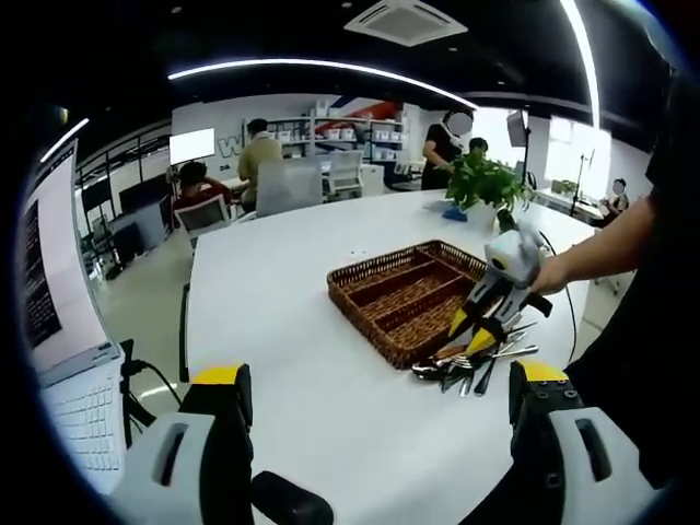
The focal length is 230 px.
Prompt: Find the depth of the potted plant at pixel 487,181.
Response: Roughly 76.0 centimetres from the viewpoint.

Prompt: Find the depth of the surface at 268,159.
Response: Roughly 202.9 centimetres from the viewpoint.

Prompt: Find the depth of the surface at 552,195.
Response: Roughly 254.6 centimetres from the viewpoint.

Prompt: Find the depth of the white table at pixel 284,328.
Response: Roughly 39.5 centimetres from the viewpoint.

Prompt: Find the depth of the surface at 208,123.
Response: Roughly 359.7 centimetres from the viewpoint.

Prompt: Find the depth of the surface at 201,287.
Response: Roughly 48.9 centimetres from the viewpoint.

